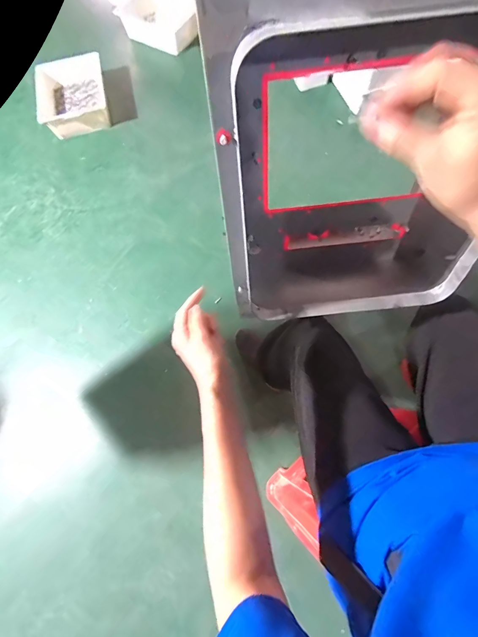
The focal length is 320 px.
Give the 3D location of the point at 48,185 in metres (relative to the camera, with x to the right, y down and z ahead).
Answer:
(-0.812, -0.567, 1.381)

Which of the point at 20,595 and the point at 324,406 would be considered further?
the point at 20,595

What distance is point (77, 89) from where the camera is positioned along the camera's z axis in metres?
1.51

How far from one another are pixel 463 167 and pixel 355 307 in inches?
13.29

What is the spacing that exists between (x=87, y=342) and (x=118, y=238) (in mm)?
418

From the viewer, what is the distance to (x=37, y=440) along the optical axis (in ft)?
3.71

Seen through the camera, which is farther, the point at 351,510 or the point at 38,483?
the point at 38,483

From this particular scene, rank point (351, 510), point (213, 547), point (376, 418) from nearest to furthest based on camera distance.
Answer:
point (213, 547) → point (351, 510) → point (376, 418)

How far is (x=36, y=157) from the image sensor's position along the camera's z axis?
1425 mm

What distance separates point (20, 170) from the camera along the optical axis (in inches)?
55.42

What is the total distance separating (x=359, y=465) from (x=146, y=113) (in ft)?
5.35

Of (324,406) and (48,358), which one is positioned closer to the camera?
(324,406)

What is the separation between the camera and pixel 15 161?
4.675 ft

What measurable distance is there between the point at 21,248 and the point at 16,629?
1213 millimetres

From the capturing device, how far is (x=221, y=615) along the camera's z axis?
301mm

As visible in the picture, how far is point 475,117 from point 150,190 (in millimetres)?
1275

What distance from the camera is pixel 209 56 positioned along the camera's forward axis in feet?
0.89

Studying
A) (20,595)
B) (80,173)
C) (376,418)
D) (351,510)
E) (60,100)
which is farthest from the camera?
(60,100)

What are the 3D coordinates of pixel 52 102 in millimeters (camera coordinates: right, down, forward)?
(-821, -951, 1425)

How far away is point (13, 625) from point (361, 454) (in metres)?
1.08

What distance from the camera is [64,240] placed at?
1296mm

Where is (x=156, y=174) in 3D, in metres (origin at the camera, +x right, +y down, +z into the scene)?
(-0.333, -0.580, 1.307)

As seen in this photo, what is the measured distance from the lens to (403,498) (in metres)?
0.39
